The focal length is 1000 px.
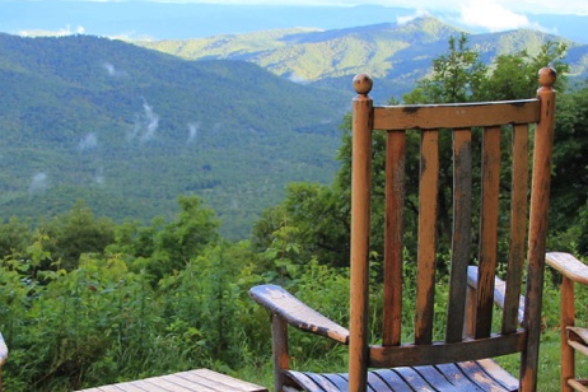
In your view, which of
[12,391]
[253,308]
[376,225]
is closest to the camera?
[12,391]

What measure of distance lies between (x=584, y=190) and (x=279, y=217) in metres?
10.8

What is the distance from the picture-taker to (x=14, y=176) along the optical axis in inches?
3019

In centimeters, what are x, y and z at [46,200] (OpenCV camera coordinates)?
(-1641, 30, 6615)

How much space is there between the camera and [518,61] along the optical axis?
2948 centimetres

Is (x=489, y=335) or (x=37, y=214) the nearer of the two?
(x=489, y=335)

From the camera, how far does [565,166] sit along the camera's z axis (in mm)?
27298

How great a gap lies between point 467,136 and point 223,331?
4046 millimetres

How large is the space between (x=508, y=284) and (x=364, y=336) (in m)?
0.46

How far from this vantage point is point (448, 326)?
2887 millimetres

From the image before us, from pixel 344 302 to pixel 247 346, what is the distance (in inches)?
45.3

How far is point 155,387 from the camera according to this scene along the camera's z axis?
303 cm

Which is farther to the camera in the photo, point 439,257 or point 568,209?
point 568,209

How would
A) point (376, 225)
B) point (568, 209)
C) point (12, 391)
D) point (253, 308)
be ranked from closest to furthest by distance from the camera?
point (12, 391), point (253, 308), point (376, 225), point (568, 209)

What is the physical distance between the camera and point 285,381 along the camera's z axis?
3.28 metres

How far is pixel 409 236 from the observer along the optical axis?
17.3 metres

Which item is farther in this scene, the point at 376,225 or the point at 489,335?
the point at 376,225

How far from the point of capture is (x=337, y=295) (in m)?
7.52

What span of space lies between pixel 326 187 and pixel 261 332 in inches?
870

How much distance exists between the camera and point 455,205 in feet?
9.15

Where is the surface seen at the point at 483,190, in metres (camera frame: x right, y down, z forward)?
(0.53, -0.02, 2.81)

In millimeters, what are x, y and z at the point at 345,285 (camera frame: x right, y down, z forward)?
(413, 724, 8083)

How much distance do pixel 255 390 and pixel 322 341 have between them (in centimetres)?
385
